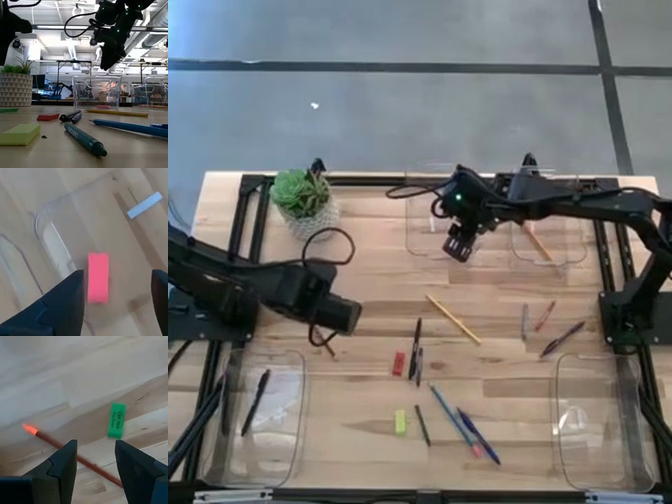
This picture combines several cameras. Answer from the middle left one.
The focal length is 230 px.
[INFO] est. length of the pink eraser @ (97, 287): 5.2 centimetres
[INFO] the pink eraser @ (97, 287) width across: 2.1 centimetres
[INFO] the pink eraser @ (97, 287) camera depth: 24.0 centimetres
